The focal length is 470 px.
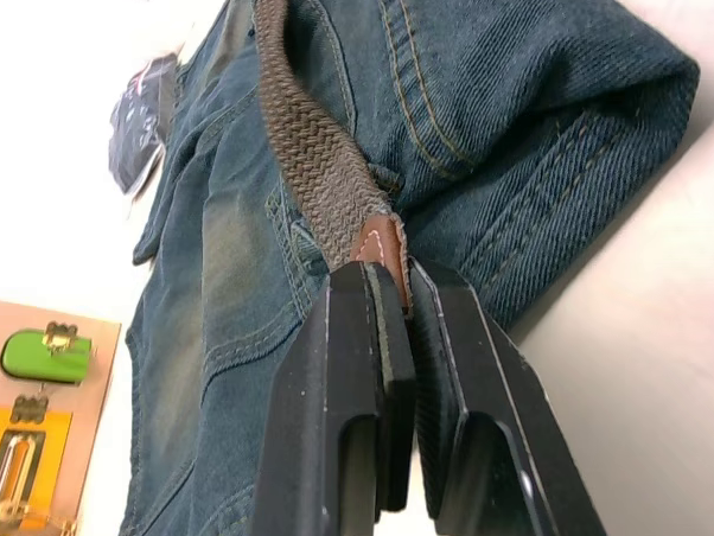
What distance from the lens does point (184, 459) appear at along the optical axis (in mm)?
242

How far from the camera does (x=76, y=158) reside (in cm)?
64.8

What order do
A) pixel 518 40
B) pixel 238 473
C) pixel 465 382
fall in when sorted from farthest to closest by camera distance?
pixel 238 473
pixel 518 40
pixel 465 382

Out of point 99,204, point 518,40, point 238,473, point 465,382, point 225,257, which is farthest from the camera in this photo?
point 99,204

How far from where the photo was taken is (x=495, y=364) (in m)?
0.064

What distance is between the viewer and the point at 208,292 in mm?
252

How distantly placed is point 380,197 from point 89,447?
475mm

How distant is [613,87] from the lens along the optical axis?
0.092m

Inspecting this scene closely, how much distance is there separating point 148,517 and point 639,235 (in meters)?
0.286

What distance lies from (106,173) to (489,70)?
681 mm

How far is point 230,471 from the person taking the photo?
0.597ft

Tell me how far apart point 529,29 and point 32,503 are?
1.725ft

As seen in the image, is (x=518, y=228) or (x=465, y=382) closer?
(x=465, y=382)

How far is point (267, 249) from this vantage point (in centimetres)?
22.4

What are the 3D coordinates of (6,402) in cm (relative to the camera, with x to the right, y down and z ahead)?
(-32.6, 12.5, 43.2)

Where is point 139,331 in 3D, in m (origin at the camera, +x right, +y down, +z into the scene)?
(-0.180, 0.052, 0.385)

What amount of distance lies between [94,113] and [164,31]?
0.156 meters

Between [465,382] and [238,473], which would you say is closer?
[465,382]

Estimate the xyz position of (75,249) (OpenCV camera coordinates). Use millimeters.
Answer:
(-370, -24, 611)

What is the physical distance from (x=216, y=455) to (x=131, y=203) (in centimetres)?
52.8

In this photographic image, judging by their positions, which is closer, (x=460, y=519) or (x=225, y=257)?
(x=460, y=519)

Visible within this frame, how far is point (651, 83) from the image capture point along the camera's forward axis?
92 mm

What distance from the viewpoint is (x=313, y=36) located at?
21.0 cm
